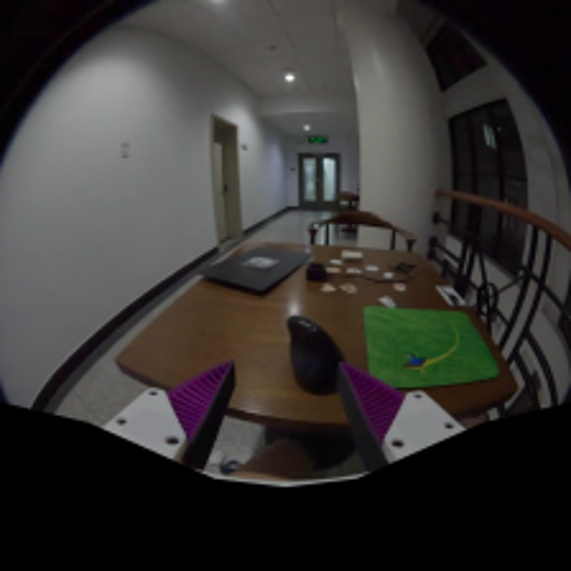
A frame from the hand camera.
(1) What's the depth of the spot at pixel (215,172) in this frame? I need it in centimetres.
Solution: That's 314.0 centimetres.
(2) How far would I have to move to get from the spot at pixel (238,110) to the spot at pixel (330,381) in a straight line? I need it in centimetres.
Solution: About 414.2 centimetres.
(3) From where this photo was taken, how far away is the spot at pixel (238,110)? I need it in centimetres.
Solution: Looks like 286.9 centimetres.
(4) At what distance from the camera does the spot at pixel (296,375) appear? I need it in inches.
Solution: 10.3 inches, roughly.
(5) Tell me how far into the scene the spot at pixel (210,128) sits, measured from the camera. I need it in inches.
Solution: About 91.2 inches.
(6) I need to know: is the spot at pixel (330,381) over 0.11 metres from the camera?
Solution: Yes
